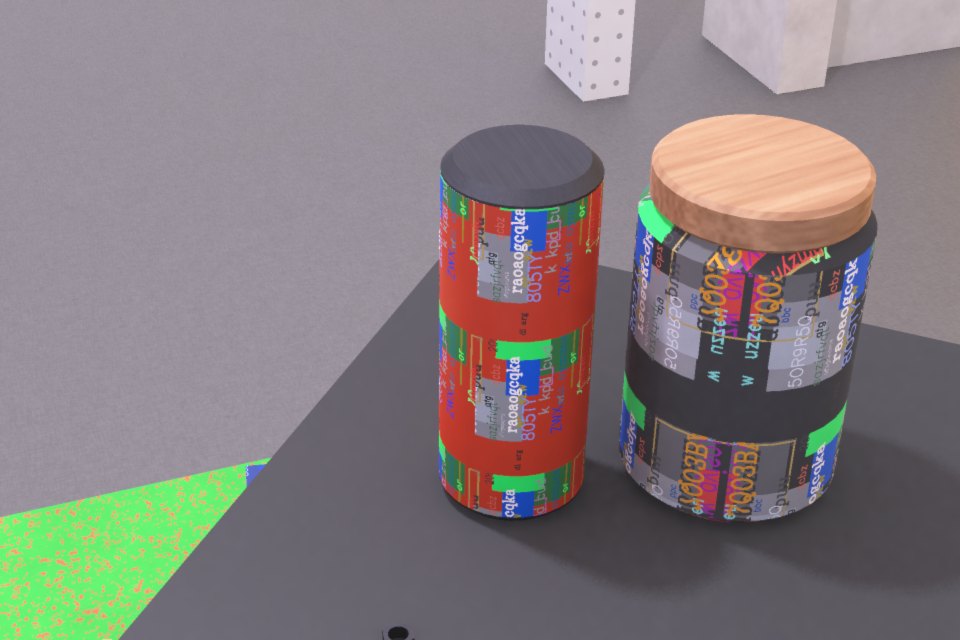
What's the z-distance of the jar near x=745, y=315 from the camera?
Answer:
51 cm
Depth reading at the can near x=516, y=317?
Answer:
51 cm
How far from the camera would you say the surface at x=613, y=296 is?
Answer:
69 cm
Distance from camera: which is greater, the surface at x=682, y=581 or the surface at x=876, y=205?
Answer:
the surface at x=876, y=205
Seen from the camera, which is farther off, the surface at x=14, y=73 or the surface at x=366, y=548?
Answer:
the surface at x=14, y=73
Less than 100 cm between the lens and the surface at x=253, y=446?
Answer:
no
